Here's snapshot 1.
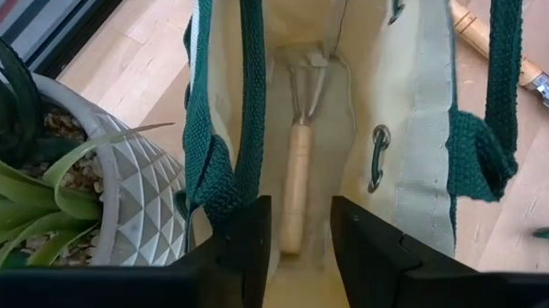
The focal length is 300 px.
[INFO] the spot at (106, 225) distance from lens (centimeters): 11.1
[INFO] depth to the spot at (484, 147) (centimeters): 8.0
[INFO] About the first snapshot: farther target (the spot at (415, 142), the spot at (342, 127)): spot at (342, 127)
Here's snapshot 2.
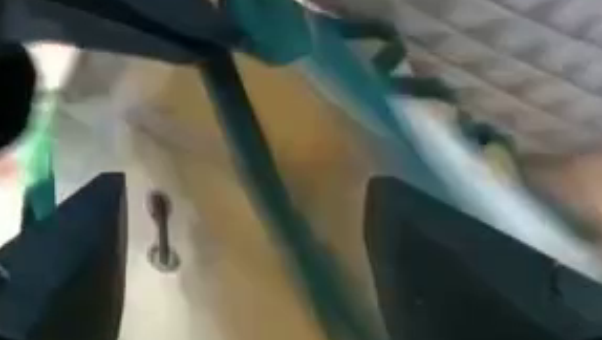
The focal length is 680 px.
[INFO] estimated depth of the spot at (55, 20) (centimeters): 17.2
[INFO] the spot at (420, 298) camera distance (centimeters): 9.2
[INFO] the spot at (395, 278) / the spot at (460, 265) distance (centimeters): 1.9
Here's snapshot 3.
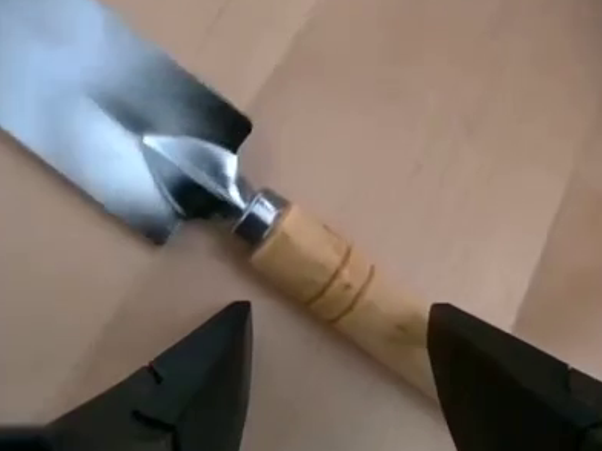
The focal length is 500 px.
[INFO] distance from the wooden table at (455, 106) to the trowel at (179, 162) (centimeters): 8.1
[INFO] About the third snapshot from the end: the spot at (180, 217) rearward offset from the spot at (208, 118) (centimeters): 8.7
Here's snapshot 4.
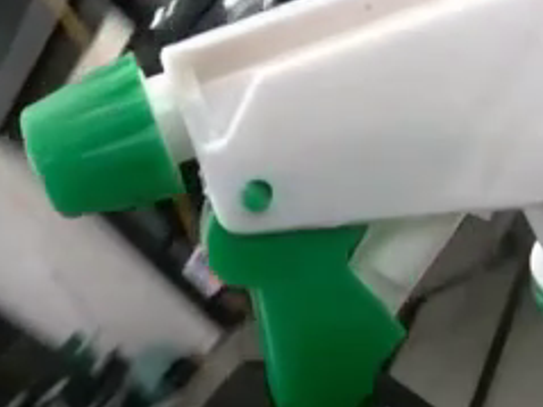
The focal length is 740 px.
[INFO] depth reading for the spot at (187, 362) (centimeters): 468.5
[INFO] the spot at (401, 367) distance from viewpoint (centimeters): 299.2
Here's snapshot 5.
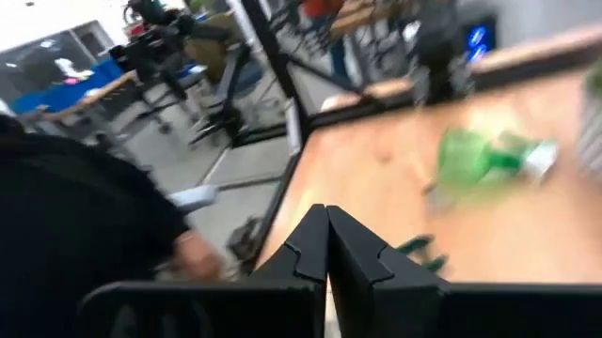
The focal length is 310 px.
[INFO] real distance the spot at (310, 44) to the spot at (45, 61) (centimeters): 332.9
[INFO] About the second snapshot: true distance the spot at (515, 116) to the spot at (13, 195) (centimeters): 33.7
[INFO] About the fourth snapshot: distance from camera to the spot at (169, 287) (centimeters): 480.9
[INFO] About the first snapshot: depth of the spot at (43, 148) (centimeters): 10.8
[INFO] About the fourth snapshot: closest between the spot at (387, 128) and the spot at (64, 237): spot at (387, 128)
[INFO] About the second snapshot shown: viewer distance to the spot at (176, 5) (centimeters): 16.1
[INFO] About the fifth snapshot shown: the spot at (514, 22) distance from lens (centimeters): 271.1
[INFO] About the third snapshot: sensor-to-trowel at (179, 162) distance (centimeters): 10.5
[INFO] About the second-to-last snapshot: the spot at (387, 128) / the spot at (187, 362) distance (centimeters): 474.6
